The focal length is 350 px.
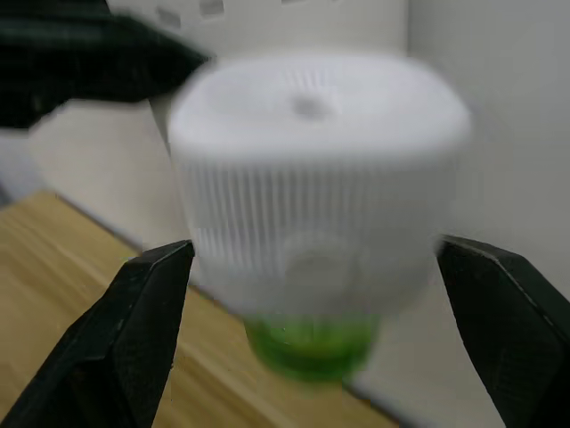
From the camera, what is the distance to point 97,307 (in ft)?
0.219

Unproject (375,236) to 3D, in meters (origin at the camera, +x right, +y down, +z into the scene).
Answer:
(0.018, 0.005, 0.071)

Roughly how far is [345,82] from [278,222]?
38 millimetres

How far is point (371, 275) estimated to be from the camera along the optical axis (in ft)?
0.245

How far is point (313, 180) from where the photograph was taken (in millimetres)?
64

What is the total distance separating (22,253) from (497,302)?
0.530 meters

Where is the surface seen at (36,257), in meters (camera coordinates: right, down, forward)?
(-0.313, 0.054, 0.433)

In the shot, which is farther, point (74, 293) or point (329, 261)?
point (74, 293)

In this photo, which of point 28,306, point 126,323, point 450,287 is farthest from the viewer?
point 28,306

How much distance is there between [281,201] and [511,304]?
49 mm

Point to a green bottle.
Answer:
[312, 350]

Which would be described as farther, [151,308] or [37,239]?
[37,239]

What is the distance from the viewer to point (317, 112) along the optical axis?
74 mm

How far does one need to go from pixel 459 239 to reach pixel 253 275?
5.7 cm

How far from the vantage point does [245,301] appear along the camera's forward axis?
7.4cm

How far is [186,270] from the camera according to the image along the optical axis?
9.2 cm

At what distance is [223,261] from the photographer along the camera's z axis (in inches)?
2.88

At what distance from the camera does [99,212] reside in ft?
1.673
